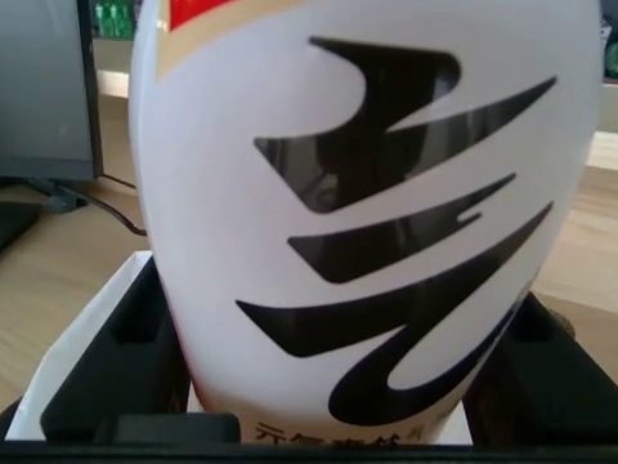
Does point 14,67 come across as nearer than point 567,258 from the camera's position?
Yes

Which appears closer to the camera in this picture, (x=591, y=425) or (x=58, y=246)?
(x=591, y=425)

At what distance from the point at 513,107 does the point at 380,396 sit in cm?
4.9

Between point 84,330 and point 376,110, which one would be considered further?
point 84,330

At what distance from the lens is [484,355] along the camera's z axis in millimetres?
76

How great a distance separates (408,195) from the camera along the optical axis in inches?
2.12

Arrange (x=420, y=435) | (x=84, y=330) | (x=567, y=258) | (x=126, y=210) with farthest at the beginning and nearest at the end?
1. (x=126, y=210)
2. (x=567, y=258)
3. (x=84, y=330)
4. (x=420, y=435)

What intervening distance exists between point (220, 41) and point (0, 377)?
33.4cm

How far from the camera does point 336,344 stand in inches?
2.53

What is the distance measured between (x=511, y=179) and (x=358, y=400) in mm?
42

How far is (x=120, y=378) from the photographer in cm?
7.0

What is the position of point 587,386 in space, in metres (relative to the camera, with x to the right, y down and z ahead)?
(0.047, 0.026, 0.072)

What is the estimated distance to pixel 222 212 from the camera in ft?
0.182

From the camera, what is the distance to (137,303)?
8.8 centimetres

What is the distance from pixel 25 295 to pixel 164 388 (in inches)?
13.92

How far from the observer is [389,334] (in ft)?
0.209

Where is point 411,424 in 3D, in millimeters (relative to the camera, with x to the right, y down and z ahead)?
(19, 36, 78)

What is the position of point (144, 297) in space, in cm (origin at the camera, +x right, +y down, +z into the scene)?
(-3.6, 1.4, 9.0)

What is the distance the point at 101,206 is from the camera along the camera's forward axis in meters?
0.466

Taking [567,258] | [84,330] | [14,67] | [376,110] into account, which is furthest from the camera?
[567,258]

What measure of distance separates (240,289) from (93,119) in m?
0.305

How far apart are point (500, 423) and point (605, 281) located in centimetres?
35.5

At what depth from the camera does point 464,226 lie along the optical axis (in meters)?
0.057
